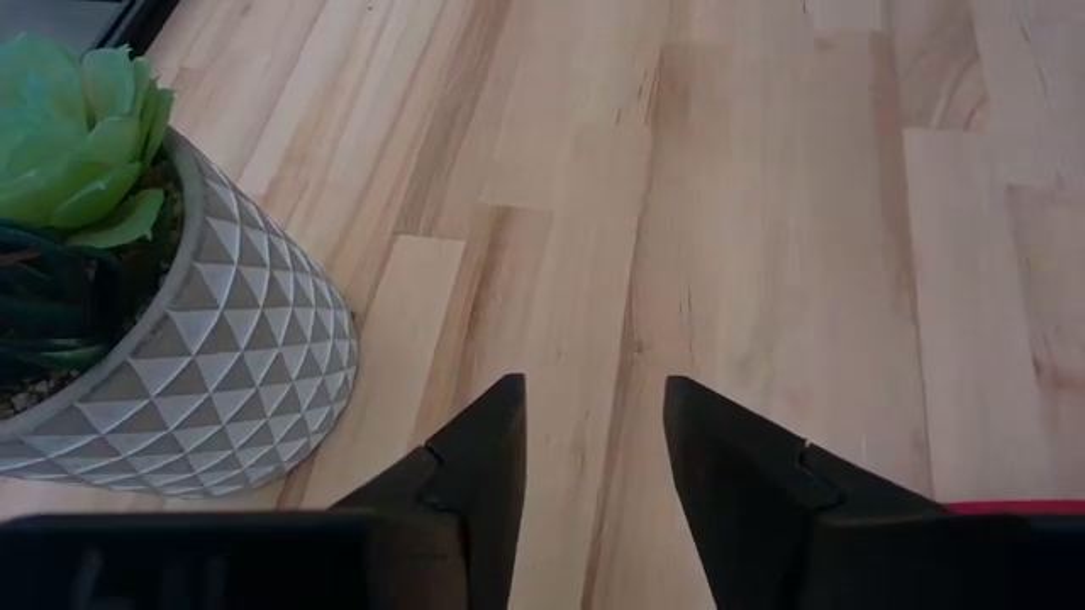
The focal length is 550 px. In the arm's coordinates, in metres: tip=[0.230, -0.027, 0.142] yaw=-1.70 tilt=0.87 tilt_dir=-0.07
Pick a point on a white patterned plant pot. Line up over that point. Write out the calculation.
White patterned plant pot: pixel (209, 404)
Where the gripper would land: (595, 523)
Gap right in the image ≈ -0.135 m
Gap up in the image ≈ 0.029 m
Image right, in the arm's axes = (cos(yaw), sin(yaw)) = (cos(-1.70), sin(-1.70)) = (-0.129, -0.992)
Image up, in the arm's axes = (-sin(yaw), cos(yaw)) = (0.992, -0.129)
Move = gap right × image right + gap up × image up = -0.135 × (-0.129, -0.992) + 0.029 × (0.992, -0.129) = (0.046, 0.130) m
Goal = tip + move = (0.230, -0.027) + (0.046, 0.130) = (0.276, 0.103) m
Distance to move = √(0.046² + 0.130²) = 0.138 m
Lined up already (within 0.02 m)? 0.138 ≥ 0.02, so no
